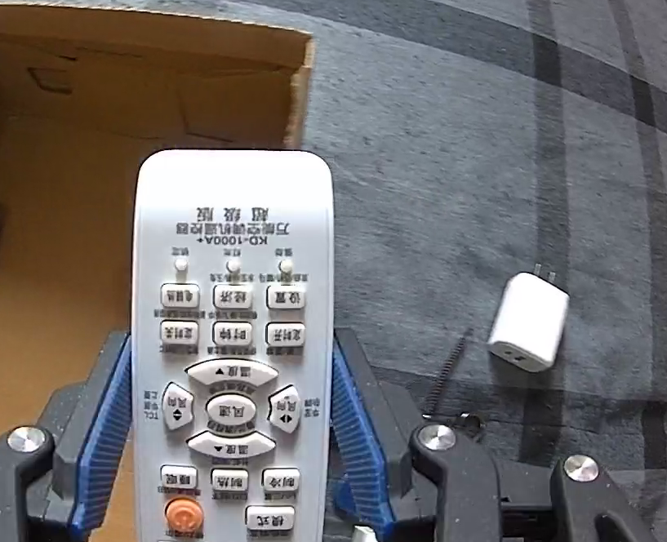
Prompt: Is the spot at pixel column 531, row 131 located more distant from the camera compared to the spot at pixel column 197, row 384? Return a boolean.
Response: True

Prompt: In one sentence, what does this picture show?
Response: A gripper holds a white remote control upside down over an open cardboard box, while a white charger plug lies on a dark grey striped fabric surface.

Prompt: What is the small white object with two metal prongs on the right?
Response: It is a white charger plug.

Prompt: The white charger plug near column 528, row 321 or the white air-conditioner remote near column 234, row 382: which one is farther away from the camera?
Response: white charger plug

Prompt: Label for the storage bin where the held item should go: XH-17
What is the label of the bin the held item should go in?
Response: XH-17

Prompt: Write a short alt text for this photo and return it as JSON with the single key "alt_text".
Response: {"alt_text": "A gripper with blue pads holding a white remote control above a cardboard box, with a white charger plug on grey fabric"}

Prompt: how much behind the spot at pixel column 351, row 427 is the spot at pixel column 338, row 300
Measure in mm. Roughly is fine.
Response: 198

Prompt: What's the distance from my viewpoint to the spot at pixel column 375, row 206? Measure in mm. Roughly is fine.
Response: 321

